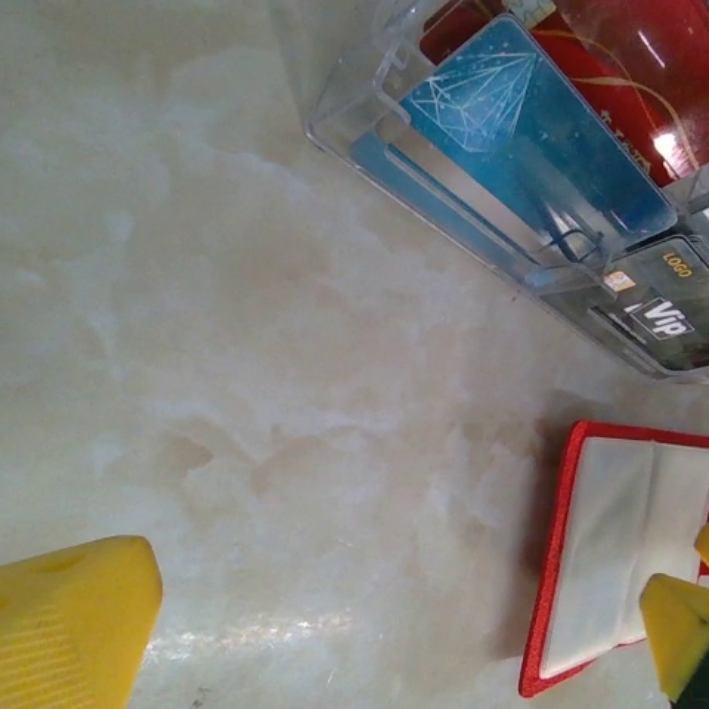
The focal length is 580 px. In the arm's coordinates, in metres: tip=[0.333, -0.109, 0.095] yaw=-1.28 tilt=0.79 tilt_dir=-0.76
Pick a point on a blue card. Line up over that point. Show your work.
Blue card: pixel (519, 133)
Spot straight below the gripper: (246, 465)
Error right in the image ≈ 0.056 m
Error up in the image ≈ 0.087 m
Image right, in the arm's axes = (cos(yaw), sin(yaw)) = (cos(-1.28), sin(-1.28)) = (0.287, -0.958)
Image up, in the arm's axes = (-sin(yaw), cos(yaw)) = (0.958, 0.287)
Move = error right * image right + error up * image up = 0.056 * (0.287, -0.958) + 0.087 * (0.958, 0.287) = (0.099, -0.029) m
Target = tip + move = (0.333, -0.109) + (0.099, -0.029) = (0.432, -0.138) m
Distance to move = sqrt(0.099^2 + (-0.029)^2) = 0.103 m
Lined up before the move (within 0.02 m)? 0.103 >= 0.02, so no
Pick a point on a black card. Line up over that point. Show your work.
Black card: pixel (689, 303)
Spot straight below the gripper: (246, 465)
Error right in the image ≈ 0.147 m
Error up in the image ≈ 0.044 m
Image right, in the arm's axes = (cos(yaw), sin(yaw)) = (cos(-1.28), sin(-1.28)) = (0.287, -0.958)
Image up, in the arm's axes = (-sin(yaw), cos(yaw)) = (0.958, 0.287)
Move = error right * image right + error up * image up = 0.147 * (0.287, -0.958) + 0.044 * (0.958, 0.287) = (0.084, -0.128) m
Target = tip + move = (0.333, -0.109) + (0.084, -0.128) = (0.417, -0.237) m
Distance to move = sqrt(0.084^2 + (-0.128)^2) = 0.153 m
Lined up before the move (within 0.02 m)? 0.153 >= 0.02, so no
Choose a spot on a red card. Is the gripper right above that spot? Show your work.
Red card: pixel (644, 67)
Spot straight below the gripper: (246, 465)
Error right in the image ≈ 0.078 m
Error up in the image ≈ 0.103 m
Image right, in the arm's axes = (cos(yaw), sin(yaw)) = (cos(-1.28), sin(-1.28)) = (0.287, -0.958)
Image up, in the arm's axes = (-sin(yaw), cos(yaw)) = (0.958, 0.287)
Move = error right * image right + error up * image up = 0.078 * (0.287, -0.958) + 0.103 * (0.958, 0.287) = (0.121, -0.045) m
Target = tip + move = (0.333, -0.109) + (0.121, -0.045) = (0.454, -0.154) m
Distance to move = sqrt(0.121^2 + (-0.045)^2) = 0.129 m
Lined up (within 0.02 m)? 0.129 >= 0.02, so no
